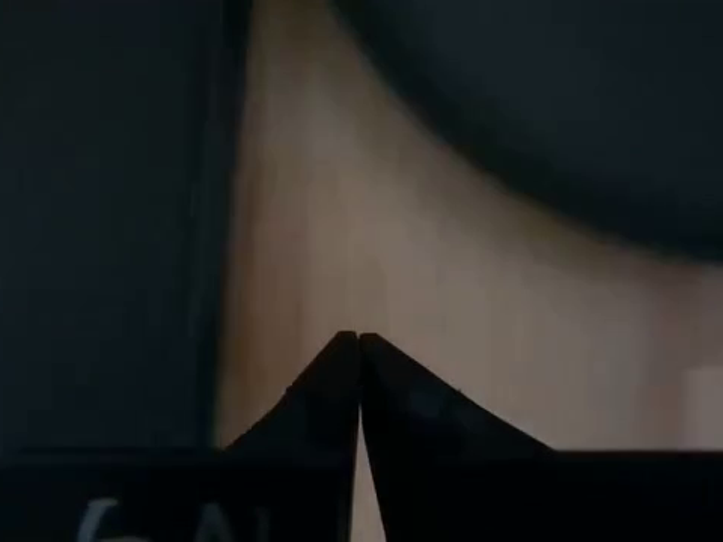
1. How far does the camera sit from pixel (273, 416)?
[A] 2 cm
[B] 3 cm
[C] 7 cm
C
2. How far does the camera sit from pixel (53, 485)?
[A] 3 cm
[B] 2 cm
A
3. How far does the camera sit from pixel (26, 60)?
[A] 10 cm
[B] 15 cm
B
